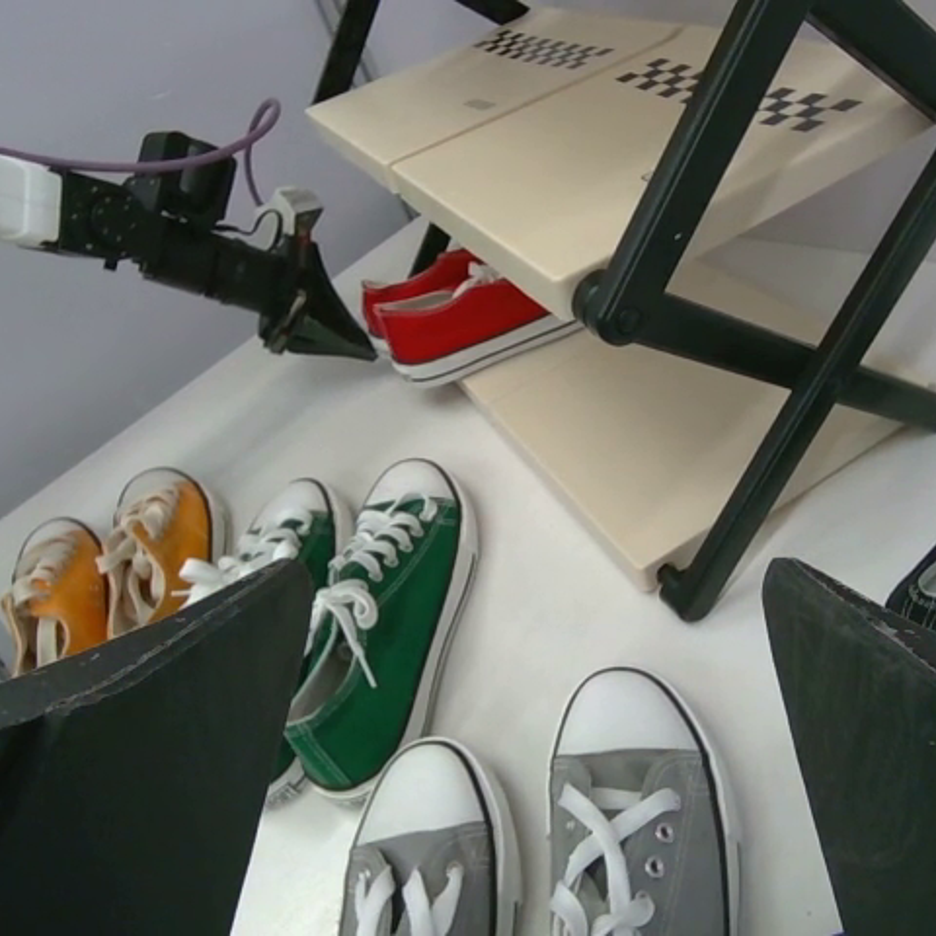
Loading items starting from the right side of the image, is the grey shoe at 642,827 loaded before or after the green shoe at 400,580? Answer in JSON.
Answer: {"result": "before"}
If the green shoe at 400,580 and the grey shoe at 642,827 traded places, would the green shoe at 400,580 end up to the left or right of the grey shoe at 642,827? Answer in JSON.
Answer: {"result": "right"}
If the picture loses rows of pixels from its bottom, does the grey shoe at 642,827 outlast the green shoe at 400,580? Answer in JSON.
Answer: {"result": "no"}
